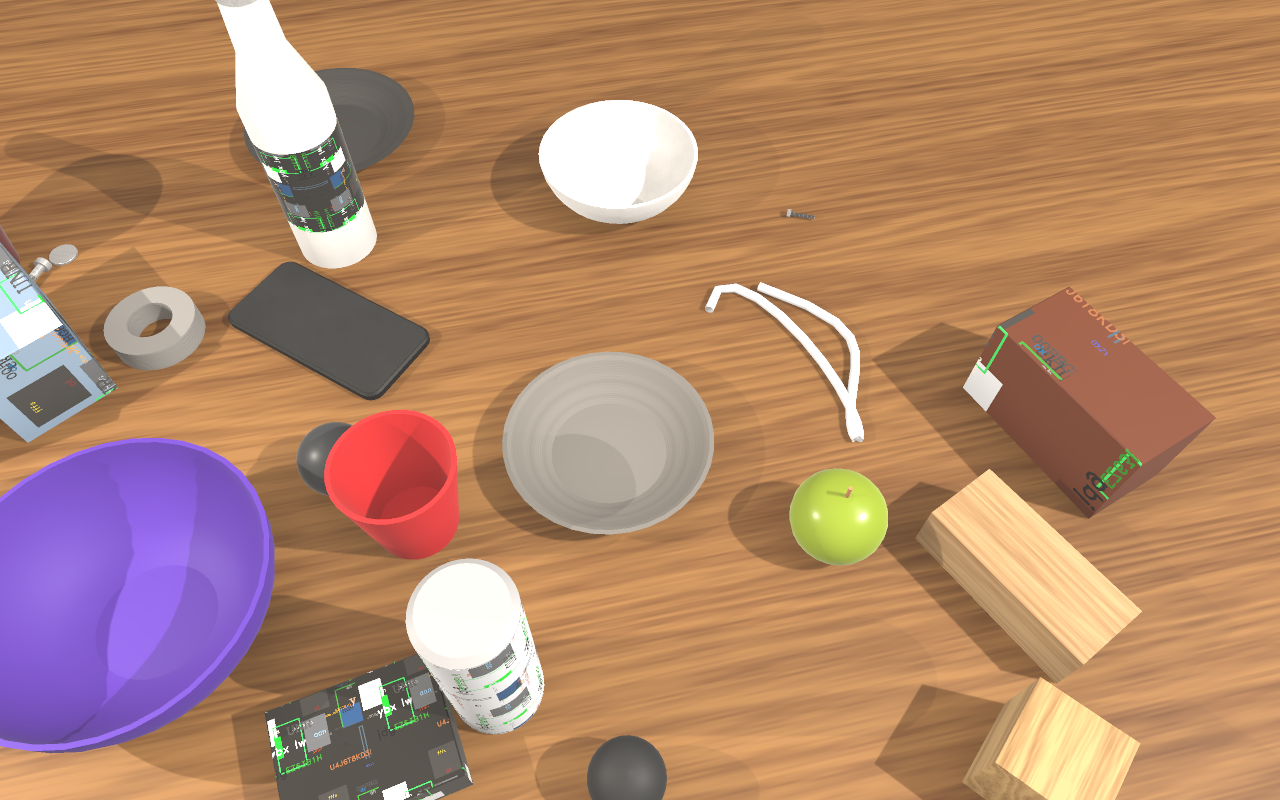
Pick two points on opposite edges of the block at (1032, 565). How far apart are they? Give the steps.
Physical size ≈ 6.3 cm
Edge pixels: (986, 611), (1062, 537)
Size in the image = sqrt((1062 - 986)^2 + (611 - 537)^2) = 106 px
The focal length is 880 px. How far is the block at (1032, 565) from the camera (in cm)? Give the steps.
Depth = focal length * physical size / size in the image = 880 * 6.3 / 106 = 52.3 cm
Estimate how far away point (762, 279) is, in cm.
69.0
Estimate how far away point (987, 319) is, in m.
0.67
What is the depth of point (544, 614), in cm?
54.1
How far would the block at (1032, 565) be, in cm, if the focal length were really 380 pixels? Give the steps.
Depth = focal length * physical size / size in the image = 380 * 6.3 / 106 = 22.6 cm
